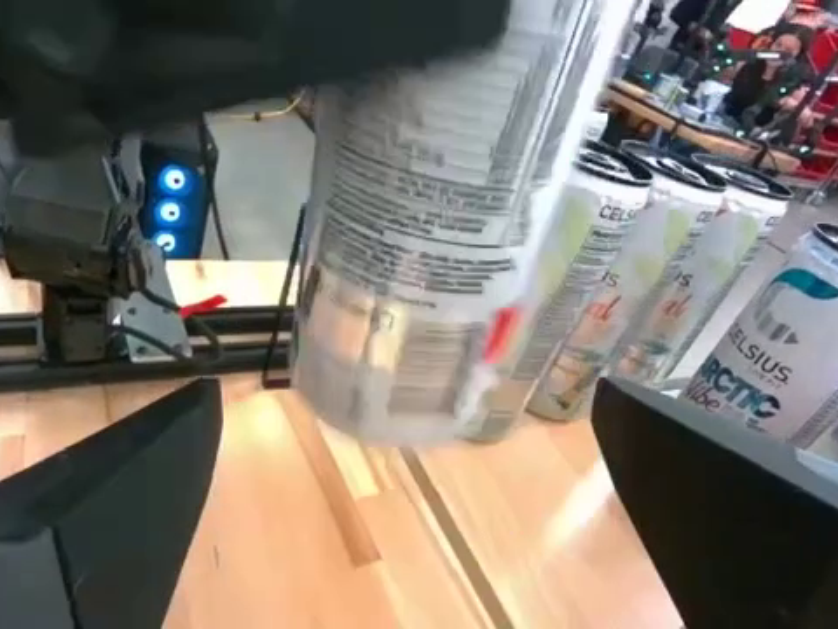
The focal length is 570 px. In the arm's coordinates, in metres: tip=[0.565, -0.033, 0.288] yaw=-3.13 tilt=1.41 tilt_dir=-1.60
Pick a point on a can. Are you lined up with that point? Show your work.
Can: pixel (421, 262)
Spot straight below the gripper: below the picture
Offset right in the picture ≈ -0.004 m
Offset up in the picture ≈ 0.024 m
Picture right, in the arm's axes = (cos(yaw), sin(yaw)) = (cos(-3.13), sin(-3.13)) = (-1.000, -0.012)
Picture up, in the arm's axes = (-sin(yaw), cos(yaw)) = (0.012, -1.000)
Move = offset right * picture right + offset up * picture up = -0.004 * (-1.000, -0.012) + 0.024 * (0.012, -1.000) = (0.004, -0.024) m
Target = tip + move = (0.565, -0.033) + (0.004, -0.024) = (0.569, -0.057) m
Distance to move = sqrt(0.004^2 + (-0.024)^2) = 0.024 m
Lined up (within 0.02 m)? 0.024 >= 0.02, so no
